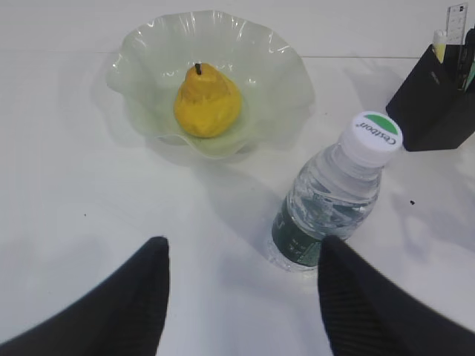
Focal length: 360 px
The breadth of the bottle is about 6 cm.
